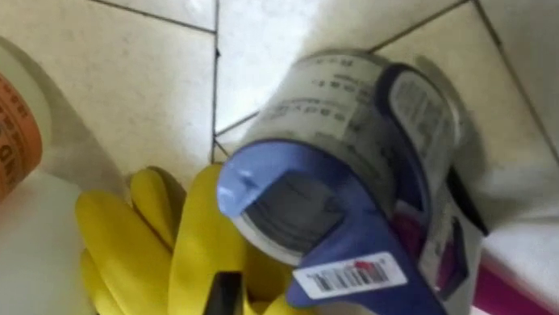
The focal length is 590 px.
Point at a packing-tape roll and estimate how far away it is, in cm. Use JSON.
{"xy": [339, 190], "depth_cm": 15.5}
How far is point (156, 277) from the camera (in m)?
0.238
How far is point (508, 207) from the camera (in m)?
0.209
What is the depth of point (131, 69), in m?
0.218
